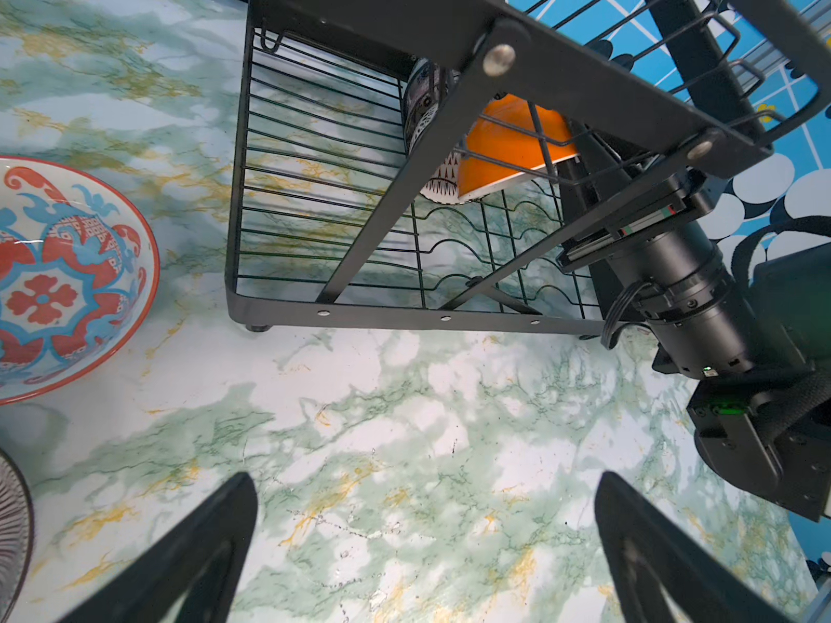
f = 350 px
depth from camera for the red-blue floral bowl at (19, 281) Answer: 0.209 meters from the camera.
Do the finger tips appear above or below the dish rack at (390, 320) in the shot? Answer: The finger tips appear below the dish rack at (390, 320) in the shot.
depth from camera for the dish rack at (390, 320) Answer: 0.262 meters from the camera.
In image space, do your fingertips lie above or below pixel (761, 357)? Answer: In the photo, the fingertips are below pixel (761, 357).
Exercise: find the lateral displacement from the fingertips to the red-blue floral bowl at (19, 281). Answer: It comes to 0.240 meters left.
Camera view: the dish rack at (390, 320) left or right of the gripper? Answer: Left, judging by the image.
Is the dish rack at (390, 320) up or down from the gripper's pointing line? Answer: You'd move down.
